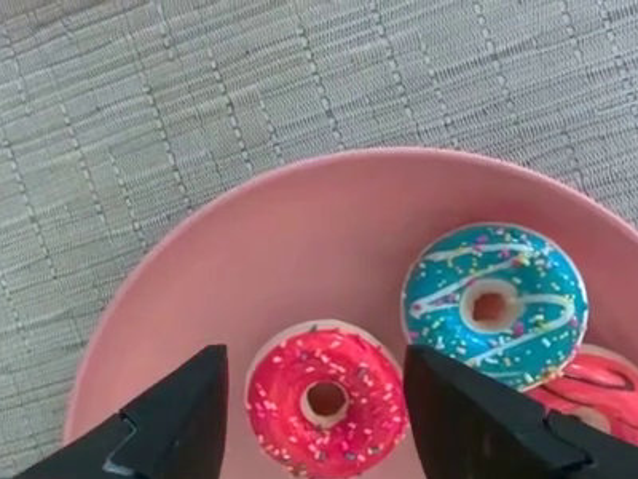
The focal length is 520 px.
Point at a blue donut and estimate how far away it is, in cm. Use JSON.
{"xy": [492, 261], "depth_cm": 14.2}
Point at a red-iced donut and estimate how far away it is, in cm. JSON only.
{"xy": [324, 393], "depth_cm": 15.7}
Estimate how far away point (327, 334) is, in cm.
15.3
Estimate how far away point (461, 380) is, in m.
0.086
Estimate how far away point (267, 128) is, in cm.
17.2
